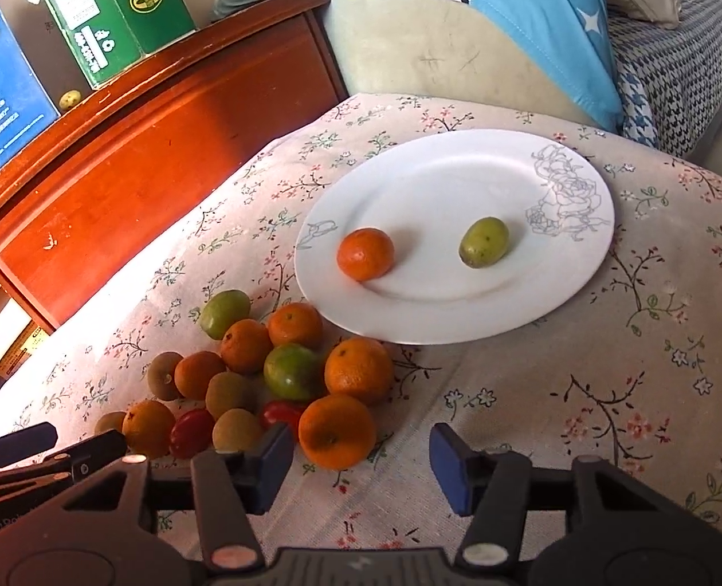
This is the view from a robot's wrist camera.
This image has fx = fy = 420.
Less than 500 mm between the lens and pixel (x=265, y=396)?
yes
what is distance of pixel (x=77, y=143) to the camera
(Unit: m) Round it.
Its depth is about 0.33 m.
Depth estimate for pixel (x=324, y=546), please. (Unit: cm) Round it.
I'd estimate 15 cm.
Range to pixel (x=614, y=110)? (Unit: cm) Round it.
Looks like 29 cm.
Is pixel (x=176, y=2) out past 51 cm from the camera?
no
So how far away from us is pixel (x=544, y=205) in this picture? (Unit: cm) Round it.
Its depth is about 25 cm.
